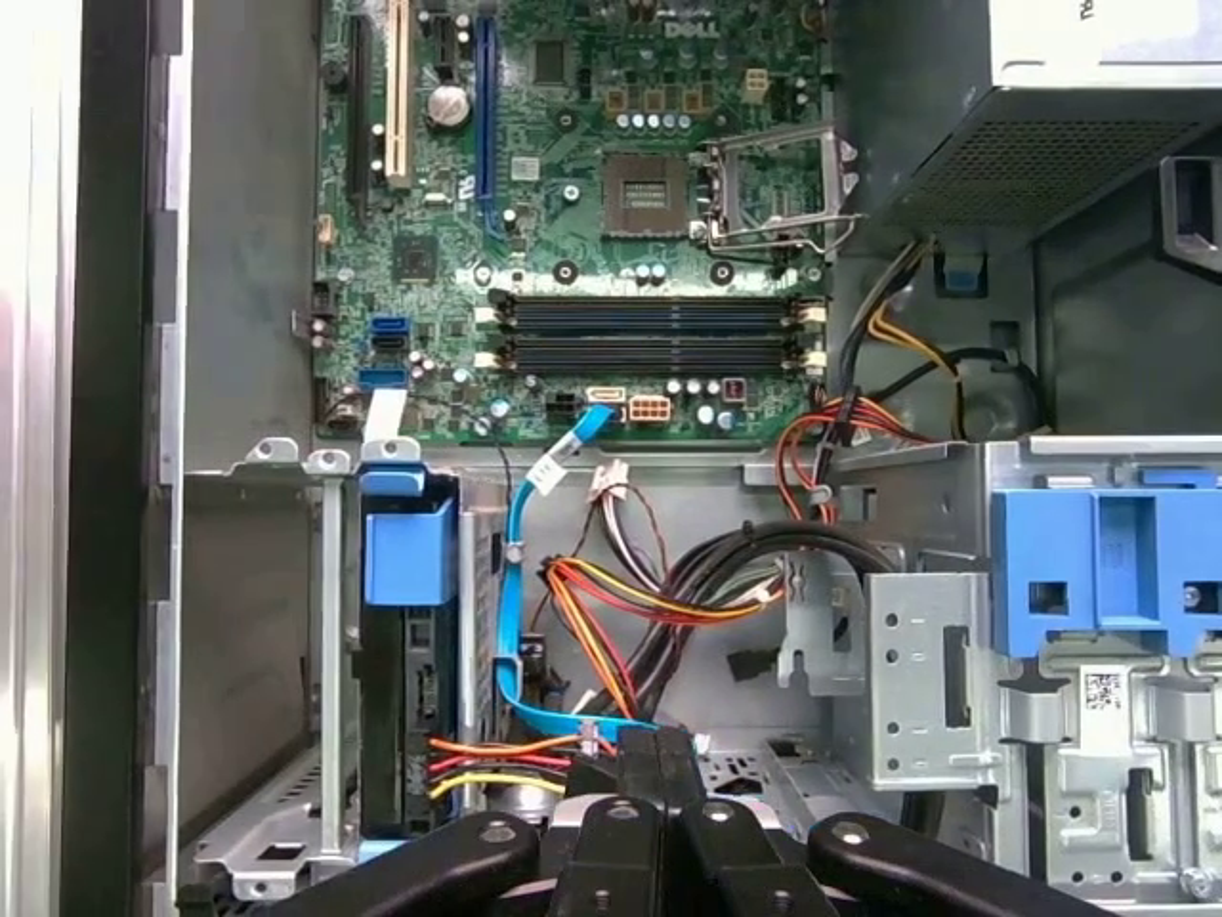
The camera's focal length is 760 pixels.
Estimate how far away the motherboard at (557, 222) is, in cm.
35.9
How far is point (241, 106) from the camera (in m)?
0.296
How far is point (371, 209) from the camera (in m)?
0.365
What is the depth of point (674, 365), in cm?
35.8
